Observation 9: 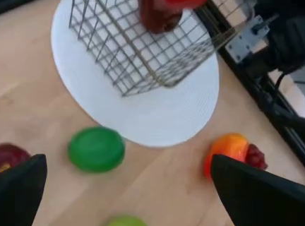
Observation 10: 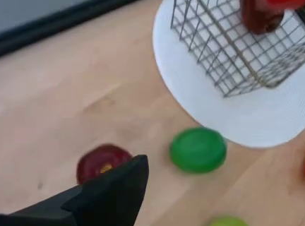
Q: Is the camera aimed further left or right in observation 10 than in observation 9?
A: Left.
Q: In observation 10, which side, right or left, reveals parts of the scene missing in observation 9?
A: Left.
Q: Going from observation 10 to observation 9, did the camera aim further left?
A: No.
